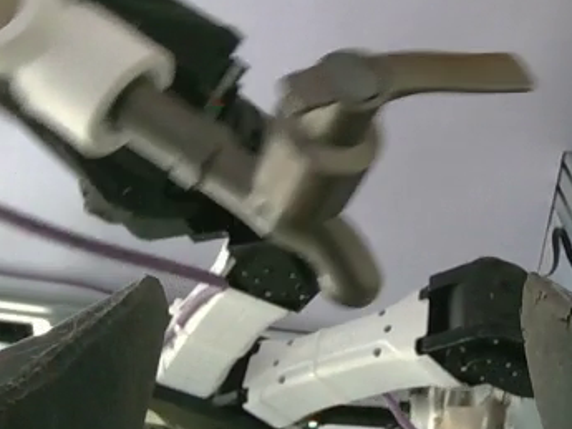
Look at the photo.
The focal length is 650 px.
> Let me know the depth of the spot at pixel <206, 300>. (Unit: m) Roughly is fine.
0.46 m.
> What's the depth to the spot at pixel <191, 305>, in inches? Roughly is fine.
It's about 19 in away.
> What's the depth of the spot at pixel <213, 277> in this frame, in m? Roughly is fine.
It's about 0.43 m away.
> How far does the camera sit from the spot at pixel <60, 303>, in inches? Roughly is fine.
37 in.
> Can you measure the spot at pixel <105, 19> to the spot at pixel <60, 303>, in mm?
roughly 788 mm
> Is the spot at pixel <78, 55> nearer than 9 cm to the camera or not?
No.
